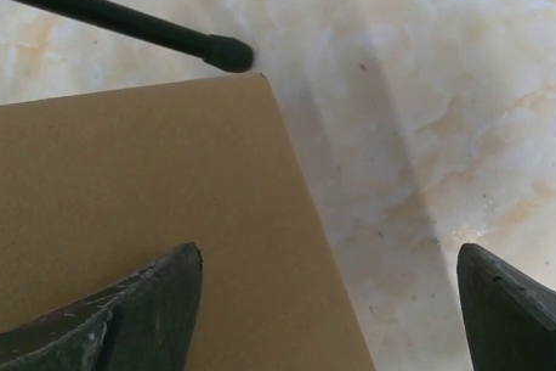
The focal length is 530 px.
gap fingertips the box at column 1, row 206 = 82 mm
